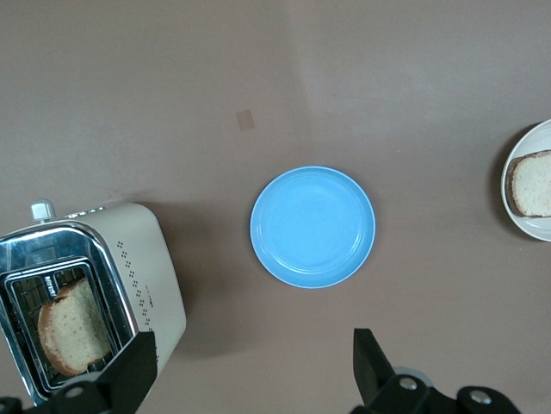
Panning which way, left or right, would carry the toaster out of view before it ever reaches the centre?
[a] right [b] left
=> a
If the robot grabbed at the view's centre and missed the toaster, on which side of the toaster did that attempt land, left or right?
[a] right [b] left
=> a
